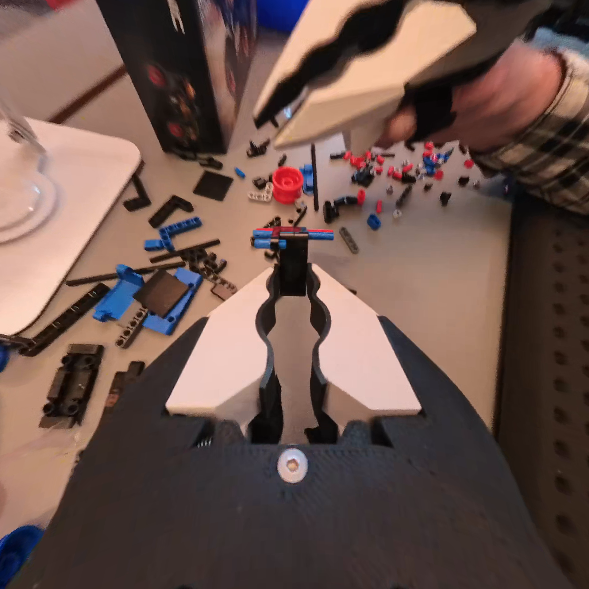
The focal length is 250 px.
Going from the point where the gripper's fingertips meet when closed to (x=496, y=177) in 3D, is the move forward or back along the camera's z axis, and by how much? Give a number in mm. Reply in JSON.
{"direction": "forward", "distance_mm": 144}

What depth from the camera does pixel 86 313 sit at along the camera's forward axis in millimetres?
202

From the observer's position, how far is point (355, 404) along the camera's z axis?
0.065 metres

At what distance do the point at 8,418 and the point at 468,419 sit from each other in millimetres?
270

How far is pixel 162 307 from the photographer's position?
197mm

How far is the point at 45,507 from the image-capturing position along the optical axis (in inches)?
6.06

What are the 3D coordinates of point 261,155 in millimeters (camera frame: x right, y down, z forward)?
(-38, -160, 283)

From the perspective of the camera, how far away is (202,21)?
0.608 ft

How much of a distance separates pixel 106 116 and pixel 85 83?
7.3cm

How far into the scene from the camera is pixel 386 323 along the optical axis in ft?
0.300

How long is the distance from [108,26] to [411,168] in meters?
0.296

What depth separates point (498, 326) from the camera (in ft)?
0.726

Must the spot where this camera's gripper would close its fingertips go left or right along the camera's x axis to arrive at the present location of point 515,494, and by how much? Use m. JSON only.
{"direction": "right", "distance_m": 0.043}

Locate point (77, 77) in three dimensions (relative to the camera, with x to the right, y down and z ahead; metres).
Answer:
(-0.275, -0.275, 0.314)

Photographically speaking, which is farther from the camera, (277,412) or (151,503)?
(277,412)

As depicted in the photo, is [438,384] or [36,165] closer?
[438,384]

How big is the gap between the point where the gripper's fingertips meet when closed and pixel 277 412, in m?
0.108

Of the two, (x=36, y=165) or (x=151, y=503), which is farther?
(x=36, y=165)

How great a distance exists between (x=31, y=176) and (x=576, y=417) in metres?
0.504

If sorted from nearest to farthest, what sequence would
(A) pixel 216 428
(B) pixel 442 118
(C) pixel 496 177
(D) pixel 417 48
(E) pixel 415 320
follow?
(A) pixel 216 428
(D) pixel 417 48
(B) pixel 442 118
(E) pixel 415 320
(C) pixel 496 177

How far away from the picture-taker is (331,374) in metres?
0.072

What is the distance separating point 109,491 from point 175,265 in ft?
0.643

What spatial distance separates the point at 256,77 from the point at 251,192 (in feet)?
0.667

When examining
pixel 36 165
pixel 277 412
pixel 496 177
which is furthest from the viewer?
pixel 496 177

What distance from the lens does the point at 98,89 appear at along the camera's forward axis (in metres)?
0.308

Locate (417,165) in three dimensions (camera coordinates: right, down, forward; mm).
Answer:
(142, -149, 285)

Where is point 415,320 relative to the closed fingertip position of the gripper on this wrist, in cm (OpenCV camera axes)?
(10.7, 3.9, 6.7)
